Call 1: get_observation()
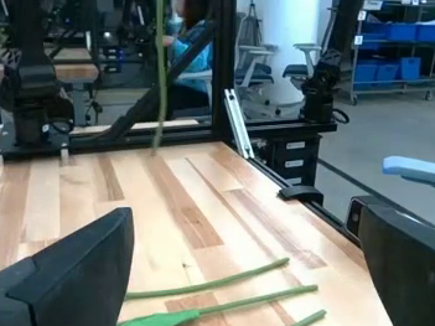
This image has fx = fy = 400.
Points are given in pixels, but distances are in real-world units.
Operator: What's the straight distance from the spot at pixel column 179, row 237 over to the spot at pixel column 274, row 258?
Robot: 11.9 centimetres
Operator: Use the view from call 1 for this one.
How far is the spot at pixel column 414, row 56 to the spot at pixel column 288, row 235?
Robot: 487.7 centimetres
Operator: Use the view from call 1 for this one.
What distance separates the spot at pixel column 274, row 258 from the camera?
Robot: 45.4 centimetres
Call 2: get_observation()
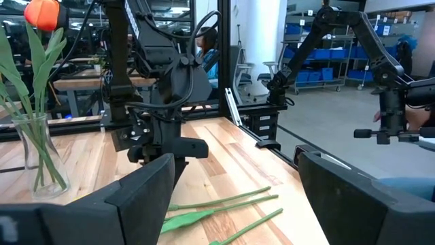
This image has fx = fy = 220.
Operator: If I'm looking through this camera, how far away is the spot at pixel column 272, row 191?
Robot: 41.9 centimetres
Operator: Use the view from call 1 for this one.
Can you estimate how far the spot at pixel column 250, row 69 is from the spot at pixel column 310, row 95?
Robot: 298.1 centimetres
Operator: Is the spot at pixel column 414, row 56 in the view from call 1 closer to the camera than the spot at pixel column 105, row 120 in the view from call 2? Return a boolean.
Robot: false
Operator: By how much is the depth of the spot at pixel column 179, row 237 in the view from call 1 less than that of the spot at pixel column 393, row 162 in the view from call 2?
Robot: 172.3 centimetres
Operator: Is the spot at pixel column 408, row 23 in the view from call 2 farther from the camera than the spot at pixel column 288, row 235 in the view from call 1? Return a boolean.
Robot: true
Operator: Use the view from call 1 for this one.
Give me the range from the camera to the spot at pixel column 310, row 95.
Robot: 92.6 centimetres
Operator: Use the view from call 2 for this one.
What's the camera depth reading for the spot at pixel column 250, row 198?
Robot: 39.9 centimetres
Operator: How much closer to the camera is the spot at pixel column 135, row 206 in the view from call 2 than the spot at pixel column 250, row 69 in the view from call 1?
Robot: 374.5 centimetres
